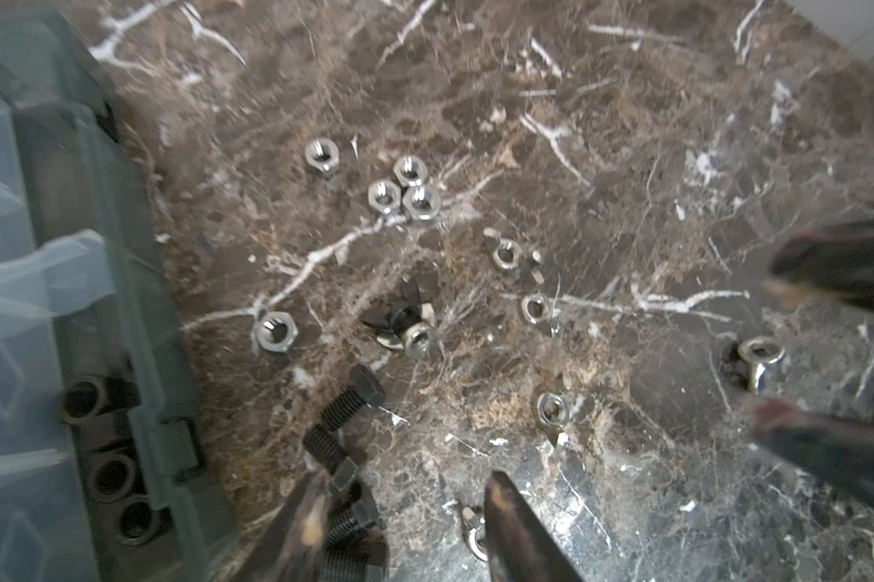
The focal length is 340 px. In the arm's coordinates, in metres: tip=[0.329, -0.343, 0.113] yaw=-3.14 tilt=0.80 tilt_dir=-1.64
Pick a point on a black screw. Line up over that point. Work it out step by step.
Black screw: pixel (363, 393)
Going straight down, the gripper lands at: (393, 454)
Gap right in the image ≈ -0.016 m
Gap up in the image ≈ 0.029 m
Image right, in the arm's axes = (cos(yaw), sin(yaw)) = (cos(-3.14), sin(-3.14)) = (-1.000, -0.002)
Image up, in the arm's axes = (-sin(yaw), cos(yaw)) = (0.002, -1.000)
Move = gap right × image right + gap up × image up = -0.016 × (-1.000, -0.002) + 0.029 × (0.002, -1.000) = (0.016, -0.029) m
Target = tip + move = (0.329, -0.343) + (0.016, -0.029) = (0.345, -0.372) m
Length of the move = √(0.016² + (-0.029)²) = 0.033 m
Lined up before moving (within 0.02 m)? 0.033 ≥ 0.02, so no
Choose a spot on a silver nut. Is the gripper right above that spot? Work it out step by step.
Silver nut: pixel (276, 330)
Going straight down, the gripper lands at: (393, 454)
Gap right in the image ≈ -0.069 m
Gap up in the image ≈ 0.064 m
Image right, in the arm's axes = (cos(yaw), sin(yaw)) = (cos(-3.14), sin(-3.14)) = (-1.000, -0.002)
Image up, in the arm's axes = (-sin(yaw), cos(yaw)) = (0.002, -1.000)
Move = gap right × image right + gap up × image up = -0.069 × (-1.000, -0.002) + 0.064 × (0.002, -1.000) = (0.069, -0.064) m
Target = tip + move = (0.329, -0.343) + (0.069, -0.064) = (0.398, -0.407) m
Length of the move = √(0.069² + (-0.064)²) = 0.094 m
Lined up (within 0.02 m)? 0.094 ≥ 0.02, so no
